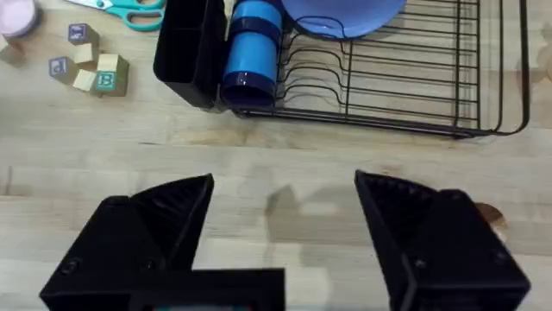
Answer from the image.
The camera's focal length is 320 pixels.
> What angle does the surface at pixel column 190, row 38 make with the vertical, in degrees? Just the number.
1
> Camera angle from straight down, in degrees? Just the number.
11
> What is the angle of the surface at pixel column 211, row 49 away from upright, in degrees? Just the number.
2
